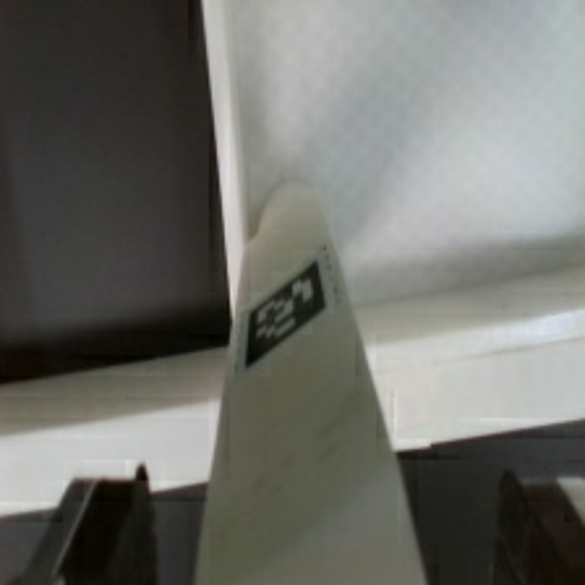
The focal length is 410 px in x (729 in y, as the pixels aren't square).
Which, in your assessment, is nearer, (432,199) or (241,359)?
(241,359)

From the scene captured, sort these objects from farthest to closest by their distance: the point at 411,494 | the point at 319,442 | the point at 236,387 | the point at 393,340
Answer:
the point at 411,494 → the point at 393,340 → the point at 236,387 → the point at 319,442

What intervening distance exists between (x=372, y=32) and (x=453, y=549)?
0.499 feet

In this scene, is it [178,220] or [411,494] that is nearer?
[178,220]

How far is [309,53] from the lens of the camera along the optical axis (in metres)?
0.167

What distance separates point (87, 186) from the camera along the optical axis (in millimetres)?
174

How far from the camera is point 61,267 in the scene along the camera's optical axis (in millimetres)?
179

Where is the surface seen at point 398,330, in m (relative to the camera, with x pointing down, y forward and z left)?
(0.010, 0.169, -0.042)

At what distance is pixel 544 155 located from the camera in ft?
0.584

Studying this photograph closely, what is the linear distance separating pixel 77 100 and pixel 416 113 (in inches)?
5.47

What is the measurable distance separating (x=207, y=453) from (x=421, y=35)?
0.128 metres

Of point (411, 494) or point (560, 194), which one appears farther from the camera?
point (411, 494)

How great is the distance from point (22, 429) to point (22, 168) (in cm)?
6.0

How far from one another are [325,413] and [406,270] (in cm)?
12.0

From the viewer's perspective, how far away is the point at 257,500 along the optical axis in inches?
2.61

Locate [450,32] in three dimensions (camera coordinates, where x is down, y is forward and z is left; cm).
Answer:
(-5.8, 16.7, -6.2)

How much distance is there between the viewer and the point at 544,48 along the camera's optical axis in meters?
0.170

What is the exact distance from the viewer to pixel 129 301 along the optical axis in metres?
0.184

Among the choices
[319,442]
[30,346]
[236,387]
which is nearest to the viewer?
[319,442]

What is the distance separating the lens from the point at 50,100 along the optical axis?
0.167 metres

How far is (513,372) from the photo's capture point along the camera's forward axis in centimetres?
16.5

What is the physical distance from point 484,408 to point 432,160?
0.062 metres

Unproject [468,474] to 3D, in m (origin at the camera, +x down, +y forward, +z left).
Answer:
(0.053, 0.207, -0.086)
